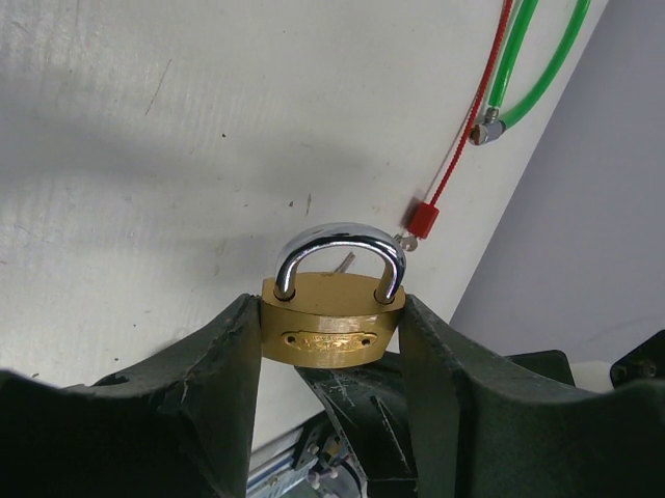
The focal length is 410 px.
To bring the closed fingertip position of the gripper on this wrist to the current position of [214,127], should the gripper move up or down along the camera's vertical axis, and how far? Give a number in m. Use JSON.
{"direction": "up", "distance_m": 0.076}

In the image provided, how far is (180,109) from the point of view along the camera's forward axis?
0.17m

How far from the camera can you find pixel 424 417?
94 mm

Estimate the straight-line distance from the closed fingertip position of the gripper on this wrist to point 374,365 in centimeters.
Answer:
4.0

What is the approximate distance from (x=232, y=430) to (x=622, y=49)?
0.74 metres

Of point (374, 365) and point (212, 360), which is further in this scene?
point (374, 365)

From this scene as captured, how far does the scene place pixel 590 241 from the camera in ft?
2.02

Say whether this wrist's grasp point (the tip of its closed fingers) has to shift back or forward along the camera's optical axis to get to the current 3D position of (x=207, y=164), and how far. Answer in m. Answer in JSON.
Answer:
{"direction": "forward", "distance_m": 0.042}

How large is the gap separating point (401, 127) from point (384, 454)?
0.22 m

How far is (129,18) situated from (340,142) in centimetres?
14.1

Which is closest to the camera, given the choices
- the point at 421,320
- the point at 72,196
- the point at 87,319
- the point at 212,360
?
the point at 212,360

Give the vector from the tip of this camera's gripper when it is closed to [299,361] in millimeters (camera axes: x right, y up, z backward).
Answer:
(-11, -17, 17)

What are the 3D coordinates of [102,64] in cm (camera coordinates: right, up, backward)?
(-8.0, 6.6, -14.0)

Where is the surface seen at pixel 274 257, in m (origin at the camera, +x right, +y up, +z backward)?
(-0.037, -0.003, -0.262)

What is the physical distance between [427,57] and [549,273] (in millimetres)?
488

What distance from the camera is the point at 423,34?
0.27 meters

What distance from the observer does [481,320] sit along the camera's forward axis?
71.4 cm

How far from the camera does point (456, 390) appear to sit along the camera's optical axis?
6.8 cm

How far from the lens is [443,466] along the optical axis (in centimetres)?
7.7

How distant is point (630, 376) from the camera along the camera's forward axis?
0.18m

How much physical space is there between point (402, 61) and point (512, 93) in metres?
0.23

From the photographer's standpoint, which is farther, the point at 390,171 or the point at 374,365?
the point at 390,171

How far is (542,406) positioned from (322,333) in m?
0.09

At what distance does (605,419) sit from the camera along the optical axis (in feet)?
0.12

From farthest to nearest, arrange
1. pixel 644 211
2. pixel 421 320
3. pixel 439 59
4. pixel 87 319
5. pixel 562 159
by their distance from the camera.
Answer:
pixel 562 159 → pixel 644 211 → pixel 439 59 → pixel 87 319 → pixel 421 320

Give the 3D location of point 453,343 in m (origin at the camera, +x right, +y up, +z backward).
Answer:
(0.028, -0.021, -0.095)

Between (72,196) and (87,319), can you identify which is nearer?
(72,196)
